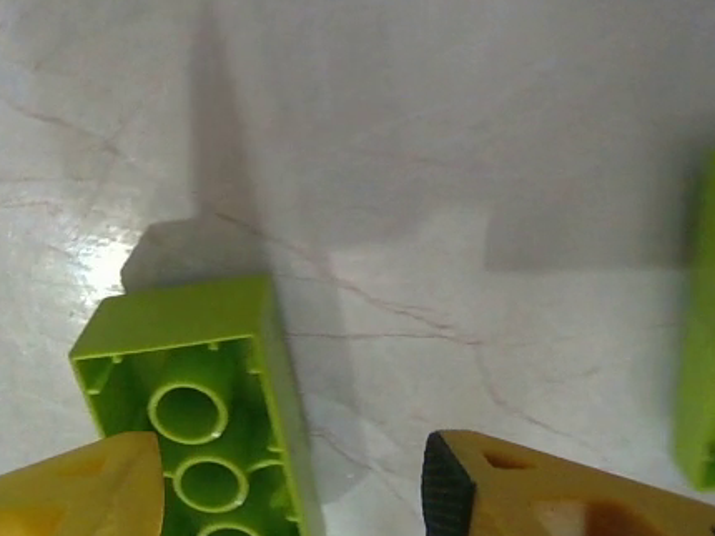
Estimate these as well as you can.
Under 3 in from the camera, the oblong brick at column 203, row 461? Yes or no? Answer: No.
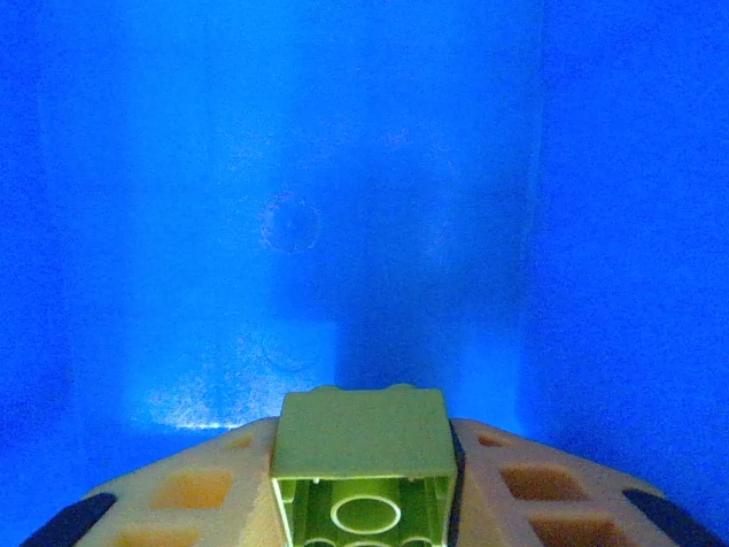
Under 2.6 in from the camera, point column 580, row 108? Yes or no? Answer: No.
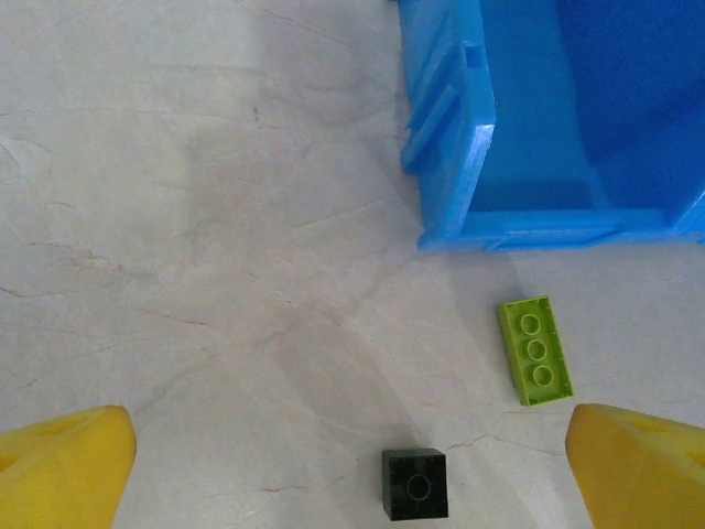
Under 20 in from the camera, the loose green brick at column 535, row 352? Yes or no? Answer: Yes.
